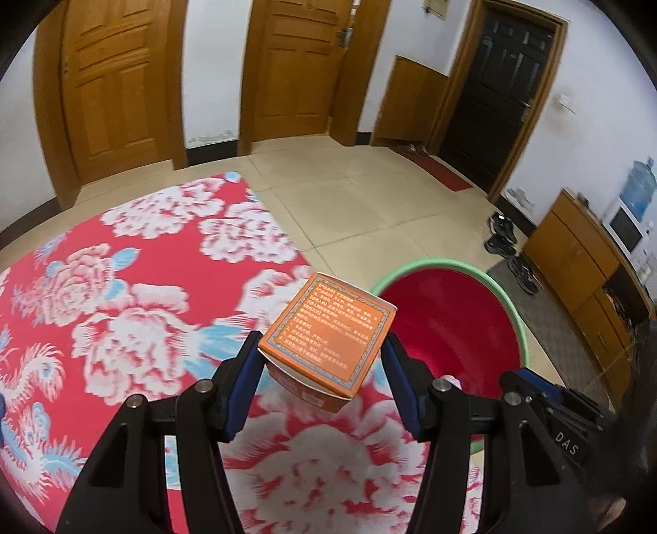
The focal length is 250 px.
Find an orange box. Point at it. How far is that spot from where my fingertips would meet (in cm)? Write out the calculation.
Where the fingertips would meet: pixel (325, 337), depth: about 13.1 cm
Orange box: pixel (322, 345), depth: about 9.8 cm
Forward = object depth - fingertip depth = 9.8 - 13.1 = -3.3 cm
Right of the fingertips: about -0.1 cm
Down from the fingertips: about -0.5 cm
Straight-line distance = sqrt(forward^2 + right^2 + down^2) = sqrt((-3.3)^2 + (-0.1)^2 + (-0.5)^2) = 3.3 cm
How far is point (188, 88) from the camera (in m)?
0.98
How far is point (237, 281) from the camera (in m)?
0.22
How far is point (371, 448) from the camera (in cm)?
14.3
